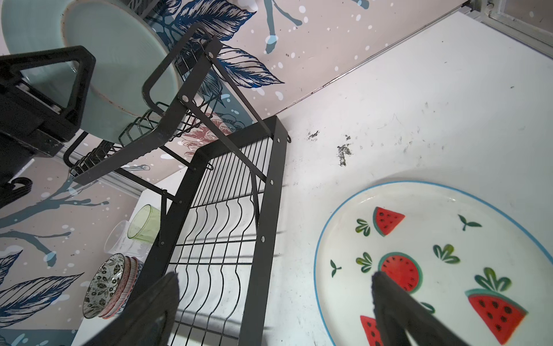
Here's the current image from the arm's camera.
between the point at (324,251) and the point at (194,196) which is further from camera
The point at (194,196).
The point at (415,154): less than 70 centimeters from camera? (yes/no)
Yes
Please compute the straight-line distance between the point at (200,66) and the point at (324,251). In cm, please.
Around 28.9 centimeters.
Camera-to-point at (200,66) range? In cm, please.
26.6 centimeters.
